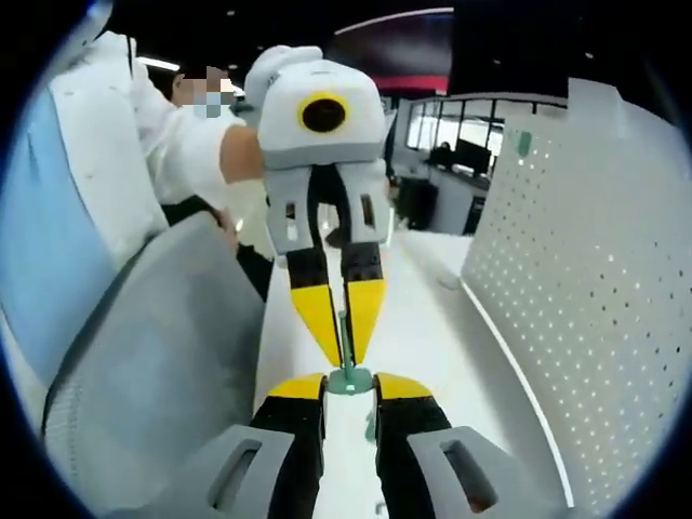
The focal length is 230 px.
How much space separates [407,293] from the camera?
41.4 cm

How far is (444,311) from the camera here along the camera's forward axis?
380 millimetres

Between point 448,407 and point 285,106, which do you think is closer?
point 285,106

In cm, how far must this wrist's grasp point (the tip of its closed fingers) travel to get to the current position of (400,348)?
20.0

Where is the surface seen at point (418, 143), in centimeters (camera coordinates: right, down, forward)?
(156.7, -282.8, 451.6)

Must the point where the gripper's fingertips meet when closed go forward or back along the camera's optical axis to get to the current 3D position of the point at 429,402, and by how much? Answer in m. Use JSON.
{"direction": "back", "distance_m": 0.054}

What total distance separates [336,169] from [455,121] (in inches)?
204.70

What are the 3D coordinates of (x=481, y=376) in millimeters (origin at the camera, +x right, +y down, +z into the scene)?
(192, 160, 268)

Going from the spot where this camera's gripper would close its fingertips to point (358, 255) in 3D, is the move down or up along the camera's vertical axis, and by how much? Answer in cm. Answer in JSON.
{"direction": "up", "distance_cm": 6.2}

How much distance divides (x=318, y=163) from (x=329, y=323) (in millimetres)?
98

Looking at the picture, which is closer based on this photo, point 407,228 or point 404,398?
point 404,398

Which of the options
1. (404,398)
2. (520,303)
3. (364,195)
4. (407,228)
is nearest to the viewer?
(404,398)

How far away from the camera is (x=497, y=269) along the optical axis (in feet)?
1.127

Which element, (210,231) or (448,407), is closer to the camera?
(448,407)

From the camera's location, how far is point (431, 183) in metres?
2.417

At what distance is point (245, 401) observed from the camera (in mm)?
219

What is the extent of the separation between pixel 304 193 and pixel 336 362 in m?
0.101

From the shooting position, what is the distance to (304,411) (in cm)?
7.1

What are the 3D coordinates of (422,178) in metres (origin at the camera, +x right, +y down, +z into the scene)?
(0.904, -1.109, 2.631)

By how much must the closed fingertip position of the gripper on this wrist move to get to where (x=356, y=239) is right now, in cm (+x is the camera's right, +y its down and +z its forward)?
(-0.8, -7.1, 0.1)

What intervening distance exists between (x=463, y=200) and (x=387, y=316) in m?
2.079

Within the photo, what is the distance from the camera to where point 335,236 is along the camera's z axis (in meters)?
0.516

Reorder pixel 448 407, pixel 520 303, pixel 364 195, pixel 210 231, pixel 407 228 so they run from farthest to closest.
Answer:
pixel 407 228
pixel 520 303
pixel 210 231
pixel 448 407
pixel 364 195

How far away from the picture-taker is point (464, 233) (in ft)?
6.924

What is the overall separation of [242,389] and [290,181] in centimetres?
24.2

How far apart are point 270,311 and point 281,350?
0.076 meters

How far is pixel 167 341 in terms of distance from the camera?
159 mm
